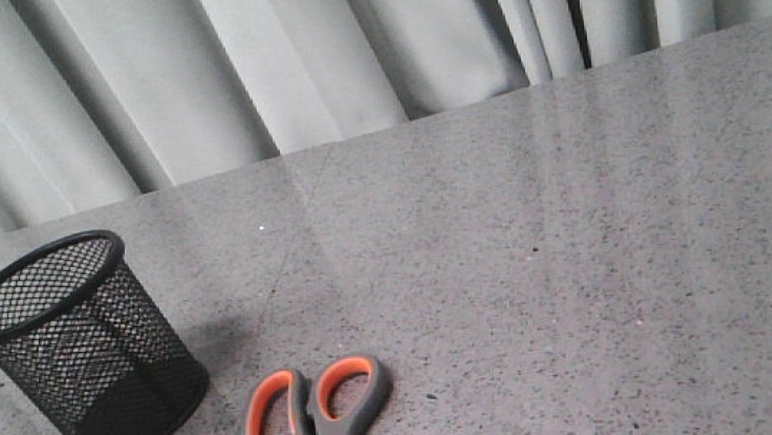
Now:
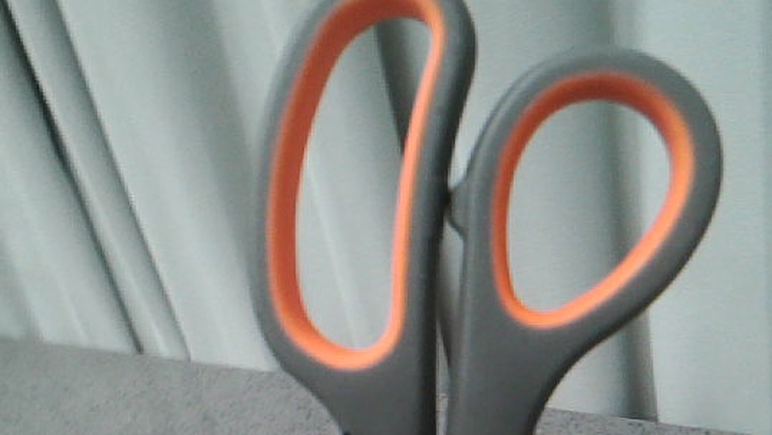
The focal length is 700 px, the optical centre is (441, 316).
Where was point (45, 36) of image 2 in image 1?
out of view
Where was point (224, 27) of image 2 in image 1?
out of view
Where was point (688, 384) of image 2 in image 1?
[281, 119]
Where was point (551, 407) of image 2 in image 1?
[209, 175]
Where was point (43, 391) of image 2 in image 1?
out of view
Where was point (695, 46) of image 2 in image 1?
out of view
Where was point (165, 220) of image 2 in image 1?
out of view
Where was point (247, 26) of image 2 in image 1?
out of view
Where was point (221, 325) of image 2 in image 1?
out of view
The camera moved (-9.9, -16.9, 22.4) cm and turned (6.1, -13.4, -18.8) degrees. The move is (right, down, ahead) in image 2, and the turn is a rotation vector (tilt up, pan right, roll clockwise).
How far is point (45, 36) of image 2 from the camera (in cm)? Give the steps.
Match in image 1: out of view, so can't triangulate
Depth by eye ≈ 53.4 cm
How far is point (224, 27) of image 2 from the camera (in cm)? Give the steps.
Match in image 1: out of view, so can't triangulate
Depth by eye ≈ 49.5 cm
